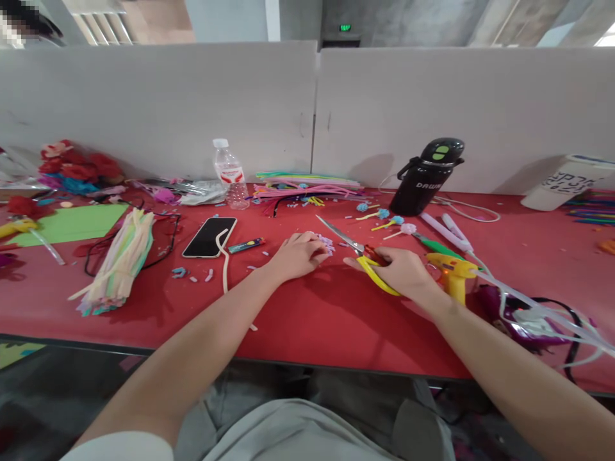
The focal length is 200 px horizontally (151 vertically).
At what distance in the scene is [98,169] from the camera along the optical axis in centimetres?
57.6

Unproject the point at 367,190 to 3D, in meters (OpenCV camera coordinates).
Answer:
(0.189, -0.168, 0.636)

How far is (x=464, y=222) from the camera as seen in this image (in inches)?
21.12

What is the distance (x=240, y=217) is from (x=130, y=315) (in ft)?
1.10

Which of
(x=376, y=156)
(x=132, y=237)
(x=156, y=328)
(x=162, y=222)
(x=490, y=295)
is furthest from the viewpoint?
(x=376, y=156)

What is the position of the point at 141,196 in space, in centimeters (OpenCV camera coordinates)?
(-52.4, -14.3, 59.9)

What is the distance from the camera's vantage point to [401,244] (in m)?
0.46

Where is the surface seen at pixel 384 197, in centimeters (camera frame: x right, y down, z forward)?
(23.7, -13.8, 63.1)

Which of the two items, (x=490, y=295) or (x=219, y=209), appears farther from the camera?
(x=219, y=209)

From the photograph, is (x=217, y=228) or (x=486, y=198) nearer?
(x=217, y=228)

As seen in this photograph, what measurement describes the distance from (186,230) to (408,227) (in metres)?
0.53

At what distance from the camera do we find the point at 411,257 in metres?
0.30

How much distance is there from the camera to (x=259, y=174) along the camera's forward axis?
593 millimetres

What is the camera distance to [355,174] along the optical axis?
61.3 centimetres

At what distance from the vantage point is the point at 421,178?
0.47m

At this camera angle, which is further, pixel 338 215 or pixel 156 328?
pixel 338 215

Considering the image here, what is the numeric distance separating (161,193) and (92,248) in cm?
27.6

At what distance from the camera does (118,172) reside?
0.60m

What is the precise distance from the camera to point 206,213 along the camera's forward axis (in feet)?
1.78

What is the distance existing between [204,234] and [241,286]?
8.98 inches

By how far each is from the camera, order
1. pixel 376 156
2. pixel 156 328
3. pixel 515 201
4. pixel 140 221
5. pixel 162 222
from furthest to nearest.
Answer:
pixel 515 201 → pixel 376 156 → pixel 162 222 → pixel 140 221 → pixel 156 328

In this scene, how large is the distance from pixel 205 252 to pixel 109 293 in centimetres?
15.9

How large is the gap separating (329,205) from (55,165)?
0.80 metres
